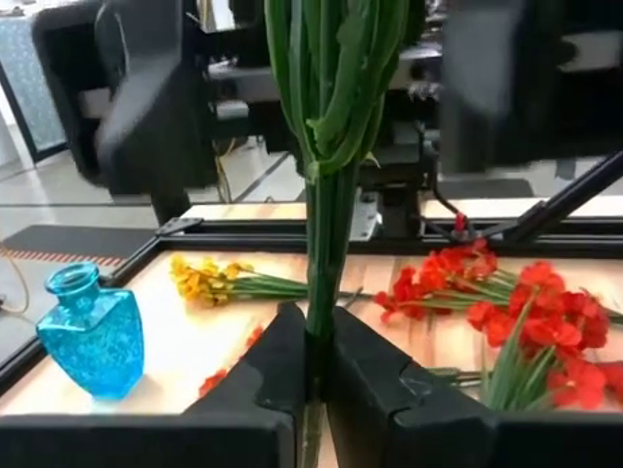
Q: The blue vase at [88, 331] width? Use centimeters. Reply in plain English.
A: A gripper closing on the blue vase at [88, 331] needs an opening of about 8.9 centimeters.
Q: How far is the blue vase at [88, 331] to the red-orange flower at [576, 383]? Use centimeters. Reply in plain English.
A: The vector from the blue vase at [88, 331] to the red-orange flower at [576, 383] has a length of 38.4 centimeters.
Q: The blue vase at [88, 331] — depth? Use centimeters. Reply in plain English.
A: The camera sees the blue vase at [88, 331] at a depth of 37.4 centimeters.
